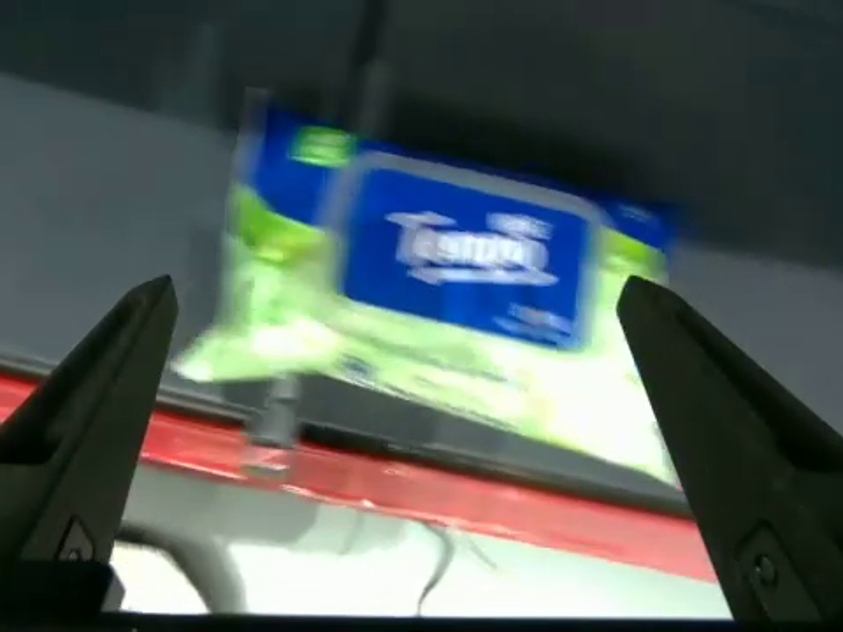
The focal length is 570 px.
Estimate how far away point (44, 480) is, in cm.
7.2
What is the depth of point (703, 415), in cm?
9.1
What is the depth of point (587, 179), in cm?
30.0
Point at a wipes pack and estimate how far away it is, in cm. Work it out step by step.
Location: (429, 271)
Edges: (428, 404), (480, 168)
Span in the image = sqrt((480 - 428)^2 + (404 - 168)^2) = 242 px
Physical span ≈ 10.0 cm
Depth = focal length * physical span / span in the image = 570 * 10.0 / 242 = 23.6 cm
